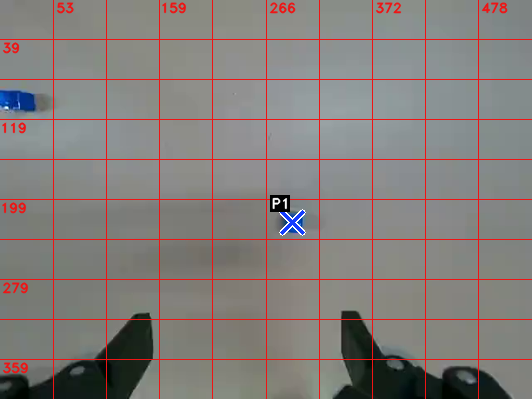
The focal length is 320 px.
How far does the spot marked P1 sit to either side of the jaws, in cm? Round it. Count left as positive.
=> -5
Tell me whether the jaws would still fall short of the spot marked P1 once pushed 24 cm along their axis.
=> yes
